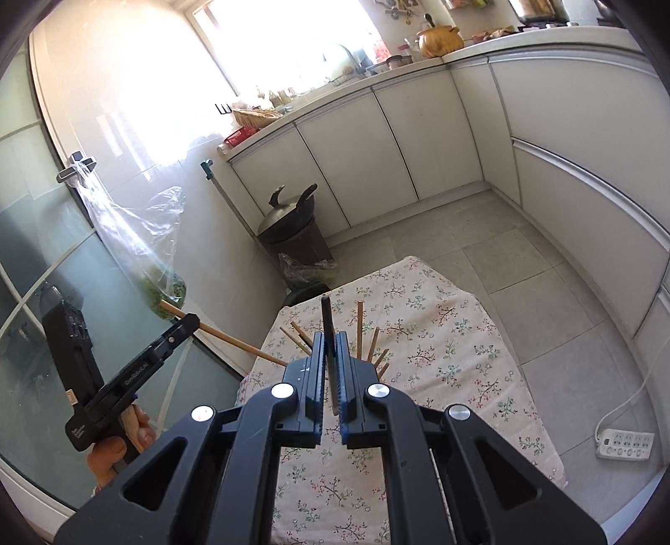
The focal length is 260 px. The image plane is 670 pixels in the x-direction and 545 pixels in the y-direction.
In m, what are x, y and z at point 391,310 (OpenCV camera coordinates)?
(0.144, 0.078, 0.593)

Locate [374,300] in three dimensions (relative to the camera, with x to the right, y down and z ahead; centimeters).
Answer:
(11.2, 5.9, 64.4)

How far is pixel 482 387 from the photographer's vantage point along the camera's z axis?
0.359 m

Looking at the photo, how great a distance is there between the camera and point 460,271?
0.926 metres

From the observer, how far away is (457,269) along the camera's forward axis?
94.3 cm

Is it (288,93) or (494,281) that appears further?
(288,93)

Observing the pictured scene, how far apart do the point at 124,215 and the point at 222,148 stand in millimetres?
960

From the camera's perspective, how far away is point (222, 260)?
3.141 ft

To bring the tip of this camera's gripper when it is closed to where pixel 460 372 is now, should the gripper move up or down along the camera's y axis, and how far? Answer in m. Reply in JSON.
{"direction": "down", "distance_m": 0.135}

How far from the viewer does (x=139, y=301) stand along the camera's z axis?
47.6 cm

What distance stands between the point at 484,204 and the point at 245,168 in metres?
1.277

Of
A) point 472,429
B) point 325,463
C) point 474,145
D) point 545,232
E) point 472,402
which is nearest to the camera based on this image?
point 472,429

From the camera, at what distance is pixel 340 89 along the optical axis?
95.5 cm

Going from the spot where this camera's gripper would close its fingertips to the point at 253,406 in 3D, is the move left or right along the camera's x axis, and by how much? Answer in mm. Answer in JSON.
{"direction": "left", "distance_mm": 25}

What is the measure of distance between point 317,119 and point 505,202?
1039 millimetres

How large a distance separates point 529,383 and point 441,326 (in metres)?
0.358

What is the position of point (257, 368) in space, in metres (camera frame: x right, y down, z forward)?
(-0.202, 0.251, 0.663)

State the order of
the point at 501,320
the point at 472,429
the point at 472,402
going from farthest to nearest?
the point at 501,320, the point at 472,402, the point at 472,429

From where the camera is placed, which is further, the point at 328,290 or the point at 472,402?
the point at 328,290

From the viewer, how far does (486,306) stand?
29.72 inches

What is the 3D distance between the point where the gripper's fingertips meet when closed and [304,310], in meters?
0.630

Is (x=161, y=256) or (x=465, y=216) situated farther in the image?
(x=465, y=216)

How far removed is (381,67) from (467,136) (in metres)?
0.578

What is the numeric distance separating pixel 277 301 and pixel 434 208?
0.975 metres

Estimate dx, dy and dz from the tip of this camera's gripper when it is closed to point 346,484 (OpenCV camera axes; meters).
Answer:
(0.026, 0.318, 0.208)

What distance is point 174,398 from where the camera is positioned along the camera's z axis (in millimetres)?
458

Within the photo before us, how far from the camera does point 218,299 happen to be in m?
0.864
